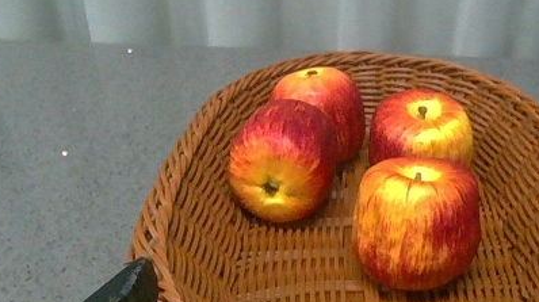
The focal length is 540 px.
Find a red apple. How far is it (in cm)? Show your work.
Location: (286, 145)
Edges: (282, 99), (282, 221)
Size in the image = 221 - 99 = 122 px
Real size ≈ 7.5 cm
Distance = focal length * real size / size in the image = 540 * 7.5 / 122 = 33.2 cm
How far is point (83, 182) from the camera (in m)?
0.402
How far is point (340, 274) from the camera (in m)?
0.305
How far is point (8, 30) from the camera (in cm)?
68.3
